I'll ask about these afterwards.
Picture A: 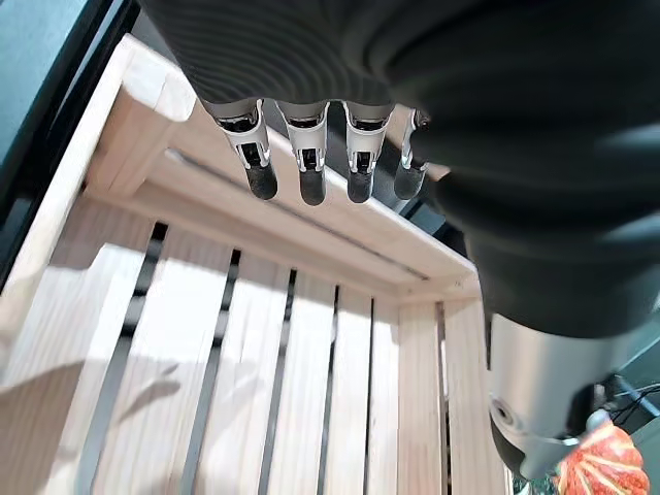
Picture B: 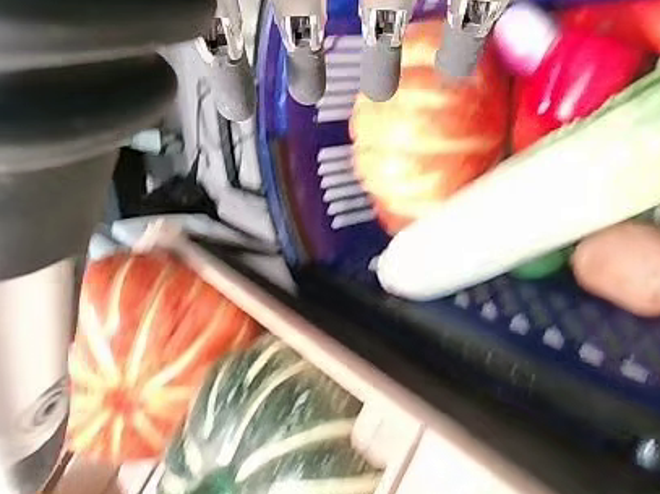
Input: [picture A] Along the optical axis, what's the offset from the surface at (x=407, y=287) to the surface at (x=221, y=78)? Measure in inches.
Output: -16.7
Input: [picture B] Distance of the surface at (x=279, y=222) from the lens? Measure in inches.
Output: 21.0
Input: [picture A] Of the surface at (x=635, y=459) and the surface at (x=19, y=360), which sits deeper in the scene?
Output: surface at (x=635, y=459)
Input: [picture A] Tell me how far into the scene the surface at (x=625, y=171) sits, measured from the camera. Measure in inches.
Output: 1.9
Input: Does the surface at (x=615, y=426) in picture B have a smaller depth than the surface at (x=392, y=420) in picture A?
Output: yes
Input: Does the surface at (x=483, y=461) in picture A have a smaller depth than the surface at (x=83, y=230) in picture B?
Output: no
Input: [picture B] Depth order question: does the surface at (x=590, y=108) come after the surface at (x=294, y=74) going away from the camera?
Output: yes
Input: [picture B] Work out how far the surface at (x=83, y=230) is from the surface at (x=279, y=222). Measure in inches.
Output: 18.6
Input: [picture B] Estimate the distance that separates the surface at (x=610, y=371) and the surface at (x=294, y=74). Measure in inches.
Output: 12.7
